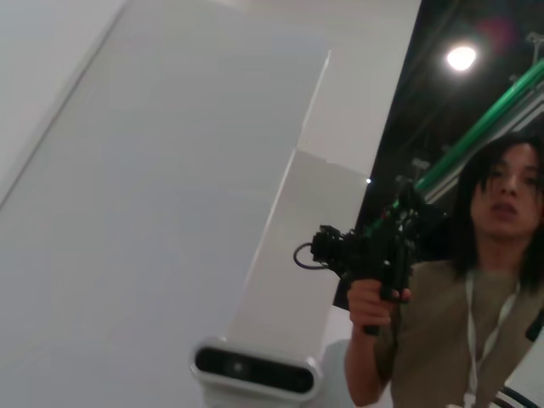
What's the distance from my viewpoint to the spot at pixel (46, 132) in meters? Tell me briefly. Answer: 0.85 m from the camera.
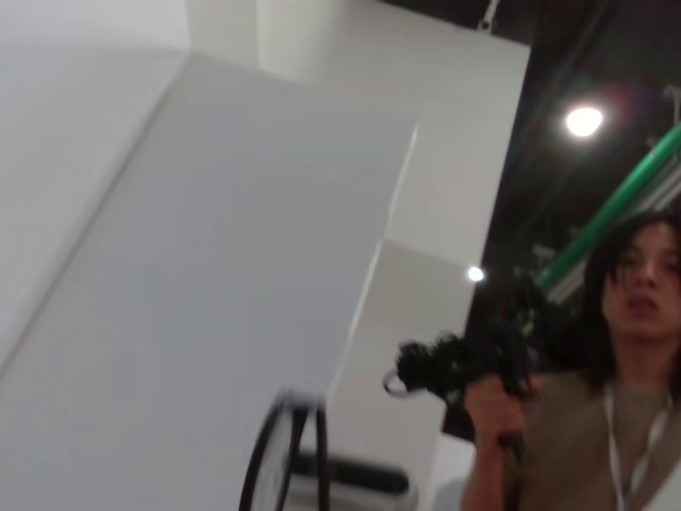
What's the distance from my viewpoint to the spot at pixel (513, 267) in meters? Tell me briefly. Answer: 5.74 m from the camera.
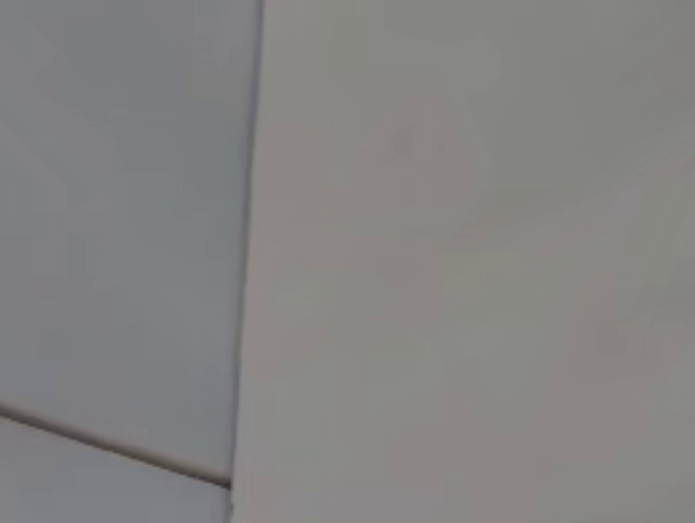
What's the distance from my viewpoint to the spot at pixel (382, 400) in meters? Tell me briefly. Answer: 0.41 m from the camera.
